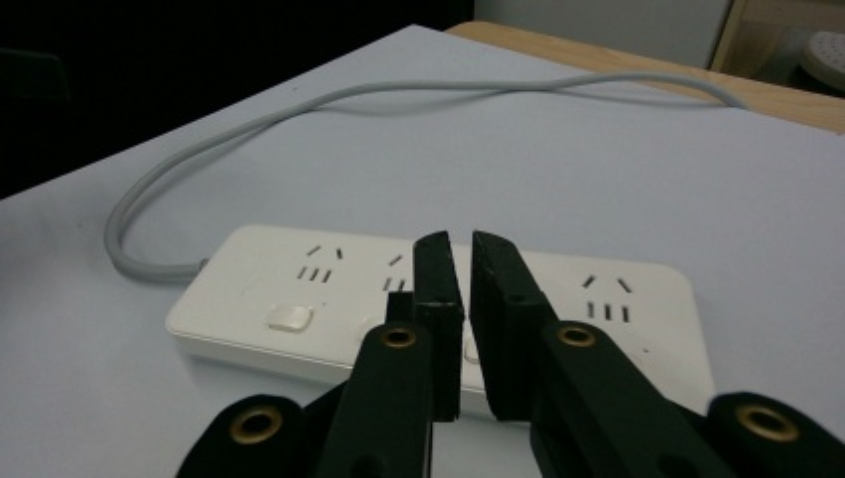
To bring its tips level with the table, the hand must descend 9 cm.
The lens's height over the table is 17 cm.
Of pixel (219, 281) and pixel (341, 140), pixel (219, 281) is higher.
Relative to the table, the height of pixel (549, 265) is 3 cm.
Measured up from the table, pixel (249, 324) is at 3 cm.
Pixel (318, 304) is 3 cm above the table.
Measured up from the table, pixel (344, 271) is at 3 cm.
